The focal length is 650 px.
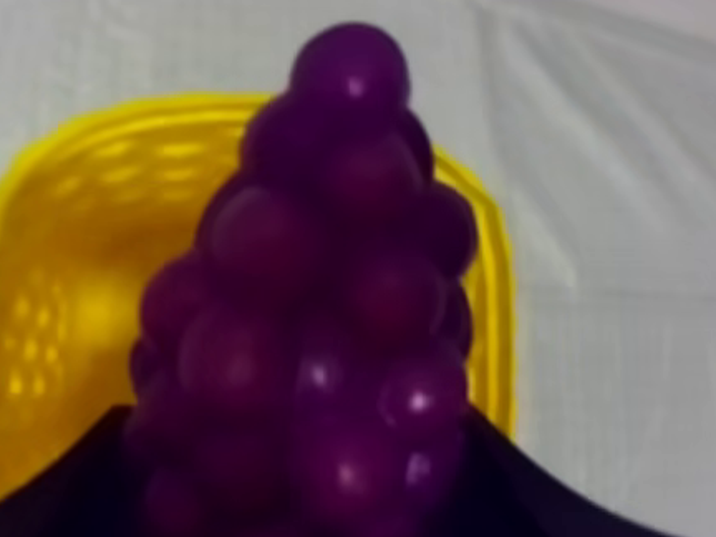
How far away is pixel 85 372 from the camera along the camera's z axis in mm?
258

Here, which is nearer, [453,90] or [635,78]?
[453,90]

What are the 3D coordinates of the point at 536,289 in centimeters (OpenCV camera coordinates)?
(9.6, 1.1, 33.9)

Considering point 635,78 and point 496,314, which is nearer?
point 496,314

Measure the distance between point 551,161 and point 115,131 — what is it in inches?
9.96

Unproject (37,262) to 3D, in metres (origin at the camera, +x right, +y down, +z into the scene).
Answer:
(-0.108, -0.002, 0.200)

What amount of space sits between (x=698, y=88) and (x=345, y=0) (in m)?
0.27

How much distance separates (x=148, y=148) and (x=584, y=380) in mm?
258

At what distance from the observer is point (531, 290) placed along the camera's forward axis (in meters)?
0.34

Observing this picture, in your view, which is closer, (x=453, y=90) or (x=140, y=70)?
(x=140, y=70)

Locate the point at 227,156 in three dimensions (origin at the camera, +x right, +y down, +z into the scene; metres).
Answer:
(-0.048, -0.042, 0.234)

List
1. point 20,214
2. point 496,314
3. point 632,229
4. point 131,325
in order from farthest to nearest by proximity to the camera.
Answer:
1. point 632,229
2. point 131,325
3. point 496,314
4. point 20,214

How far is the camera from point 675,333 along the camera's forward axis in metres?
0.37

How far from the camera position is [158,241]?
0.899 ft

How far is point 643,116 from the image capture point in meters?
0.39

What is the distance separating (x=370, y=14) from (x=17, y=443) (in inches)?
11.03

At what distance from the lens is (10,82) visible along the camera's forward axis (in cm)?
27.6

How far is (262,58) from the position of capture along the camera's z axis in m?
0.32

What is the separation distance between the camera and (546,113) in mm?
364

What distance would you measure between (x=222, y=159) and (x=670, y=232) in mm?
290

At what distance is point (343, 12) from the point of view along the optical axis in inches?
13.21

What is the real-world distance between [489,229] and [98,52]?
21.0 cm

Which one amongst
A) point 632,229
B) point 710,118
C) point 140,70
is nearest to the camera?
point 140,70
